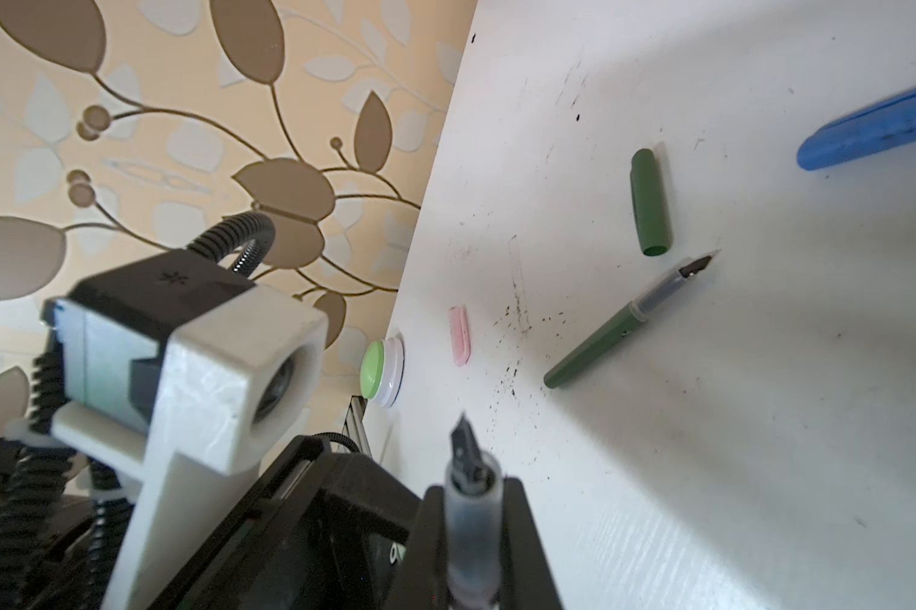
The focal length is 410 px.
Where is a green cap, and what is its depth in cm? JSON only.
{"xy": [651, 217], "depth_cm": 21.4}
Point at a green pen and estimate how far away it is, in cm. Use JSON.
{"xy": [631, 316], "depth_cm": 21.0}
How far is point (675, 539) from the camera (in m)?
0.18
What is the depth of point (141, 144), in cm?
52.4
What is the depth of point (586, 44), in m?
0.32
